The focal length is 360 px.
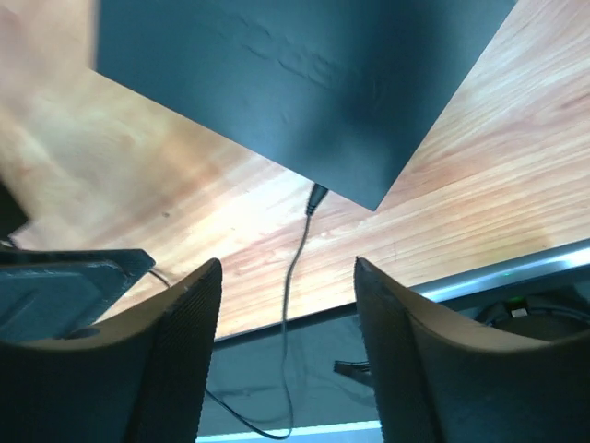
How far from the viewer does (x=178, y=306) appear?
9.4cm

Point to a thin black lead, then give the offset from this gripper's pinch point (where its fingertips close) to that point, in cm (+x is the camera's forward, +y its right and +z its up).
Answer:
(289,279), offset (10.3, 0.0, -2.1)

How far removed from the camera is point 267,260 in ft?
0.816

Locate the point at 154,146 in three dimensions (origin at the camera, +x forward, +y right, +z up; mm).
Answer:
(222, -85, 46)

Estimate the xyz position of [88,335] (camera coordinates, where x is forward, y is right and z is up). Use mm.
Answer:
(72, -41, -24)

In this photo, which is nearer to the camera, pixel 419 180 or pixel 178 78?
pixel 178 78

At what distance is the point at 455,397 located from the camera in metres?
0.061

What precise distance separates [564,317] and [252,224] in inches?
7.09

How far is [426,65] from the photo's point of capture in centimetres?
13.7

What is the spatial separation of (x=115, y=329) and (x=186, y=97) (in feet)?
0.413

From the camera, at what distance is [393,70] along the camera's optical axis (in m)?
0.141

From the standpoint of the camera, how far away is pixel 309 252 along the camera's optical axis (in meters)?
0.235

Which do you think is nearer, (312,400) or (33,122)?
(33,122)

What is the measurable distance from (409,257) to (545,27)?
0.420ft

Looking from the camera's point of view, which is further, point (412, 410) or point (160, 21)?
point (160, 21)

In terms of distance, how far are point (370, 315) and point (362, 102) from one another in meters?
0.087

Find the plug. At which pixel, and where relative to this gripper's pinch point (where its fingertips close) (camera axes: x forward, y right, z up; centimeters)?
(316, 197), offset (4.8, 1.5, 3.3)

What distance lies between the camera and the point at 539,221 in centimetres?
18.3

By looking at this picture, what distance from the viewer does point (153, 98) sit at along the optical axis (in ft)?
0.578
